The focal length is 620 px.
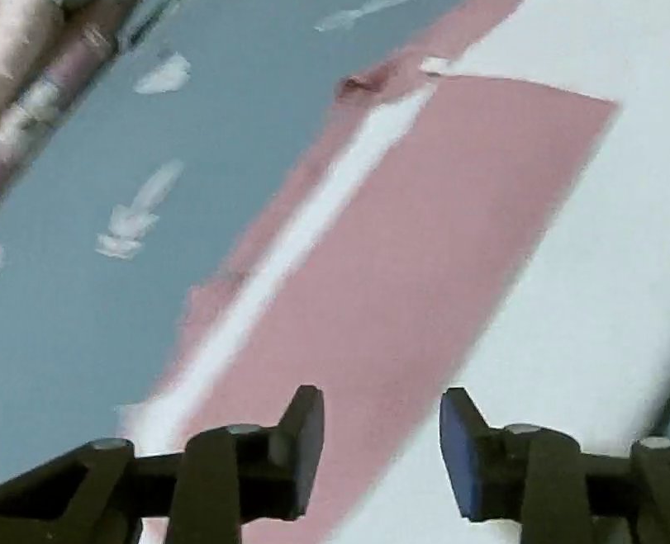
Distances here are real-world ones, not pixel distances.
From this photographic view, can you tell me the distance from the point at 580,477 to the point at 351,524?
15.4 centimetres

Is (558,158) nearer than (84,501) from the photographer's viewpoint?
No

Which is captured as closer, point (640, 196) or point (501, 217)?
point (640, 196)

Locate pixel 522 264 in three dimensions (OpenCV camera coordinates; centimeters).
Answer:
(7.8, -0.3, 25.0)

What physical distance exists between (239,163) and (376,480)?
317 mm

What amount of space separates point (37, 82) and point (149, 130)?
475 millimetres

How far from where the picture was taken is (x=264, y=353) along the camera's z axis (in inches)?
11.80

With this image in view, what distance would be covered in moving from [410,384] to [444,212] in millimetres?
87

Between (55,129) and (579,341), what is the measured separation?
3.201ft

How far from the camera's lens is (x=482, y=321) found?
247mm

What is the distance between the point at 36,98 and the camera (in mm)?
957

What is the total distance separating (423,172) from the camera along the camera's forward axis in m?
0.313

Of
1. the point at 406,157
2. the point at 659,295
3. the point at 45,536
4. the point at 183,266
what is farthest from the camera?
the point at 183,266

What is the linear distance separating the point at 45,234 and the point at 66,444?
1.142 feet

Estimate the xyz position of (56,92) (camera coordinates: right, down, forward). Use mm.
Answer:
(-492, -311, 972)

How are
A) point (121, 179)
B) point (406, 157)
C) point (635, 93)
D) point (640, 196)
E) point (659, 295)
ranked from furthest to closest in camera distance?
point (121, 179) → point (406, 157) → point (635, 93) → point (640, 196) → point (659, 295)

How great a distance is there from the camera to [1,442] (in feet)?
1.485

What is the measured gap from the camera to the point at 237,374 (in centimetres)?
30.2

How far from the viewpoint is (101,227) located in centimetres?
57.3

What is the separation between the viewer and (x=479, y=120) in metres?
0.312

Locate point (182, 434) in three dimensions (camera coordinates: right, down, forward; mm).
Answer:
(-78, 82, 299)

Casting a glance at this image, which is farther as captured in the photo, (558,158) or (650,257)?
(558,158)

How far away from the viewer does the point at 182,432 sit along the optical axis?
0.300 meters
